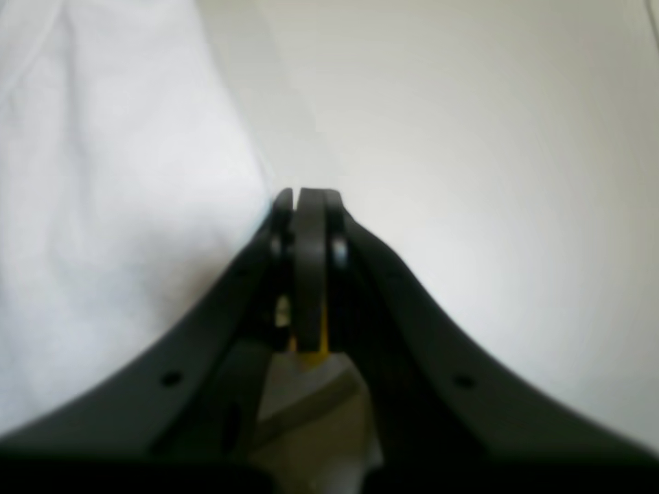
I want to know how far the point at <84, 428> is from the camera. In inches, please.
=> 1.8
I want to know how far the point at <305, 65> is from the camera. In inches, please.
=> 6.2
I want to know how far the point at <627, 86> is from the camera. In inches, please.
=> 5.7
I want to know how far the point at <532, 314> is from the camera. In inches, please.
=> 5.3
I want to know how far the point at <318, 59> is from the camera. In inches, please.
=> 6.2
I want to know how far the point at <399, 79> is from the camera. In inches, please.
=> 6.0
